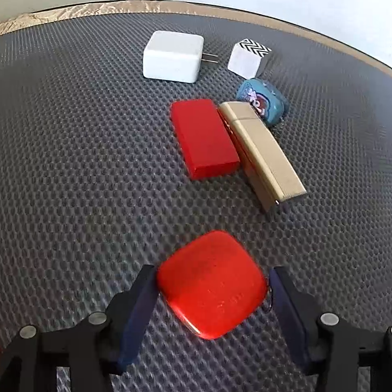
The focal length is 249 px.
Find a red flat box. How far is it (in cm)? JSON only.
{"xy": [203, 138], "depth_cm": 16.9}
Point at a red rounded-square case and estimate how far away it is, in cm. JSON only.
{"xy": [213, 284], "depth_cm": 10.9}
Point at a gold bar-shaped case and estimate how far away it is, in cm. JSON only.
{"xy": [260, 155], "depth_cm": 16.8}
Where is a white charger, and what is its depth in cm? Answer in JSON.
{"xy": [173, 56], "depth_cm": 18.6}
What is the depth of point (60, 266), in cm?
12.7
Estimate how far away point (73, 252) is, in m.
0.132
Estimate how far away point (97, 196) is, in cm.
15.3
